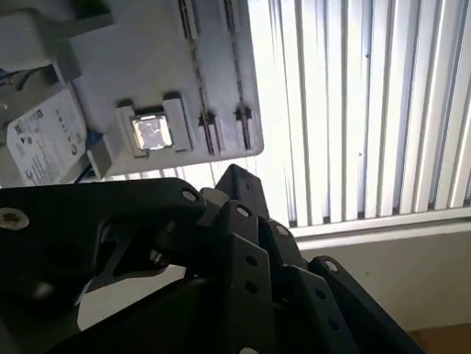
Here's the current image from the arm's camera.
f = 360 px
**Question:** Please report the distance between the lens and the small square silver processor at <151, 128>. Reply in plain English.
**Answer:** The small square silver processor at <151, 128> is at a depth of 13.7 inches.

**Question:** Edge to edge, how wide is the small square silver processor at <151, 128>? Reply in plain English.
**Answer:** Width-wise, the small square silver processor at <151, 128> comes in at 1.4 inches.

